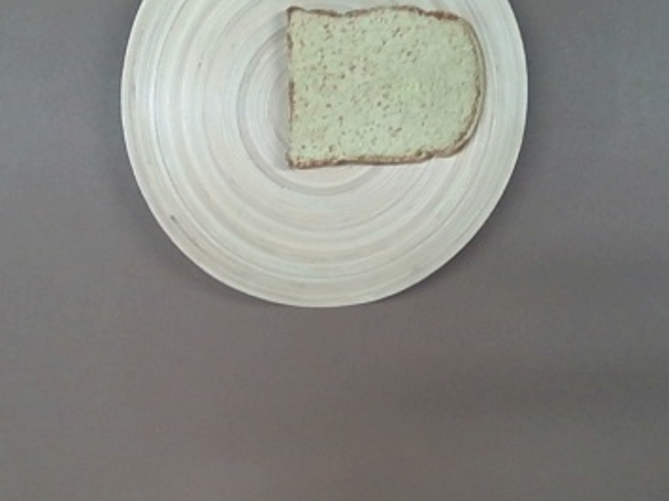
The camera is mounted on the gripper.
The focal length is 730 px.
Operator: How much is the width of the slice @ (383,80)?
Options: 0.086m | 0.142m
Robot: 0.142m
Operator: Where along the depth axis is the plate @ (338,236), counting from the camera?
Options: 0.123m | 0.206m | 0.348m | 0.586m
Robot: 0.586m
